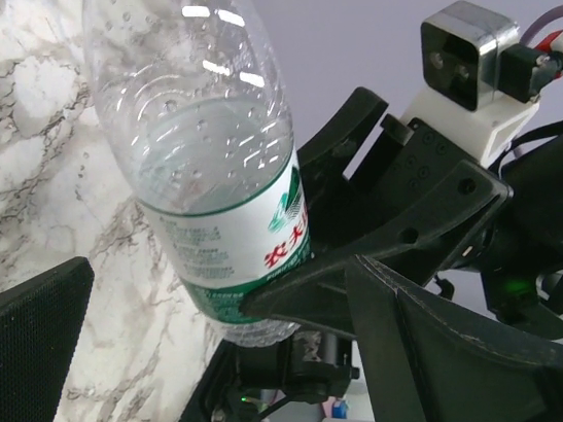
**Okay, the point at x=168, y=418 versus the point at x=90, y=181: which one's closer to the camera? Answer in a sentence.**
Checking the point at x=168, y=418 against the point at x=90, y=181, the one with less depth is the point at x=90, y=181.

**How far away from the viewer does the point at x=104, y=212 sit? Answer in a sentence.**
In camera coordinates, the point at x=104, y=212 has a depth of 14.5 inches.

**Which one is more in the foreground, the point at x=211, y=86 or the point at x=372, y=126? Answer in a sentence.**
For the point at x=211, y=86 versus the point at x=372, y=126, closer to the camera is the point at x=211, y=86.

